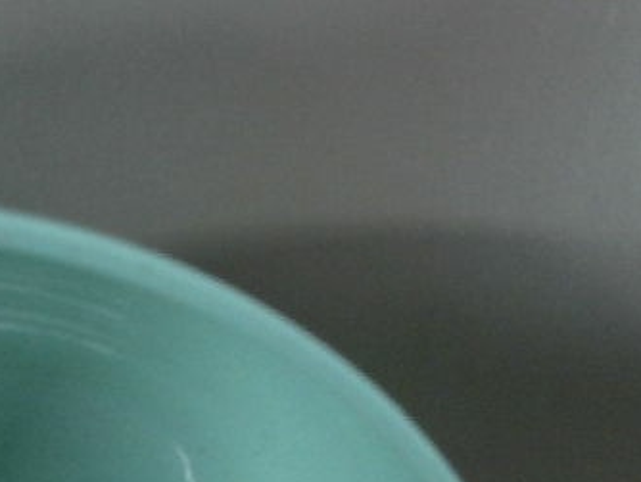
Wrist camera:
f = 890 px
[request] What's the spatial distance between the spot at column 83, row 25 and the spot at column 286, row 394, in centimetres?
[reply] 7.9
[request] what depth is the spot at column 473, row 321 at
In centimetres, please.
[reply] 17.3
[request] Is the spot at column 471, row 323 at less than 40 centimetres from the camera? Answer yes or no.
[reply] Yes.
